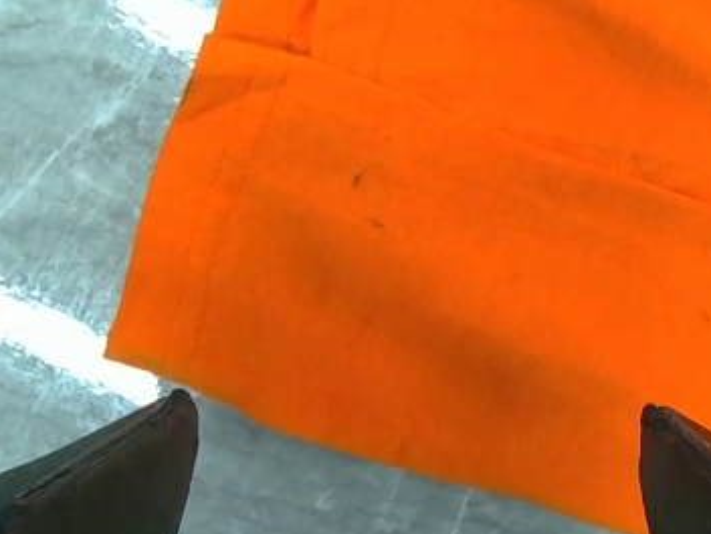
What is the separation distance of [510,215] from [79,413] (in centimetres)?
13.1

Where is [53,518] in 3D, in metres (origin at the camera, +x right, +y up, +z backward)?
(-0.037, -0.031, -0.100)

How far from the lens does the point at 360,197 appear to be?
8.58 inches

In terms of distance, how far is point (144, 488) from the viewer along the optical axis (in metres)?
0.128

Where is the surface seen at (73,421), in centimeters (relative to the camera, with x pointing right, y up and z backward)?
(-7.6, -4.2, -22.2)

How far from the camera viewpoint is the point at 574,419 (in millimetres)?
231

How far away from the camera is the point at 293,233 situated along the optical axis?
21.7 cm

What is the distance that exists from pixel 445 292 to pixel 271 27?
8.4cm

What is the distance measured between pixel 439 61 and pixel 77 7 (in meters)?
0.093

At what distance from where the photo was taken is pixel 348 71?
0.214 meters

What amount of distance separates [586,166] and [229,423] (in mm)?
125

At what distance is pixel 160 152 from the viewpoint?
217 mm

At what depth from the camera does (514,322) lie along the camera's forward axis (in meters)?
0.226

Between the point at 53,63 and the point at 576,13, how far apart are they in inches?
5.48

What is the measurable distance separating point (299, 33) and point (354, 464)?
12.0cm

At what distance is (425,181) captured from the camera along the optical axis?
0.720 feet

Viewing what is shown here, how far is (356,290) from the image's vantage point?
22.1 centimetres

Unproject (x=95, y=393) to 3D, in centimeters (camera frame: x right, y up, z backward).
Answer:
(-7.0, -3.5, -22.2)
